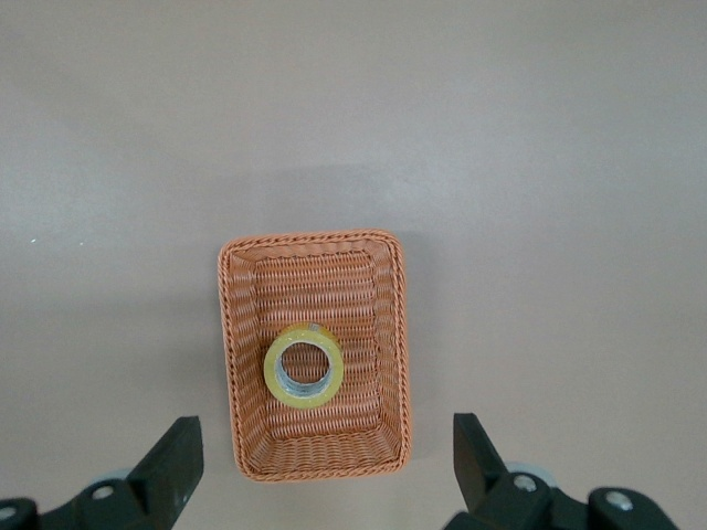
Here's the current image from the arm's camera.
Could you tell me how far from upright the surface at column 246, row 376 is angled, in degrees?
~23°
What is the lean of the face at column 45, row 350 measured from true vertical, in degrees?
~90°
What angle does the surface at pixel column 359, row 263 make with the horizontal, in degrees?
~4°
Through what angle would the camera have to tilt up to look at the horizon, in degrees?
~85°
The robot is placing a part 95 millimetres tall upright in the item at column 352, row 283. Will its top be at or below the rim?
No
